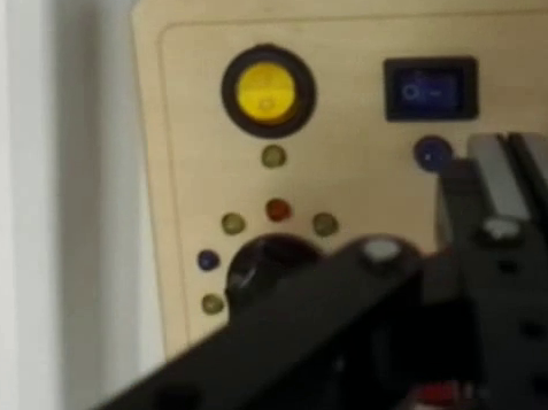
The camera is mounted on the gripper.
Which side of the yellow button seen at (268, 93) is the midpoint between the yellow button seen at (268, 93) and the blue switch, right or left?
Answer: right
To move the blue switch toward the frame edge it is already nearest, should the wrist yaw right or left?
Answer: left
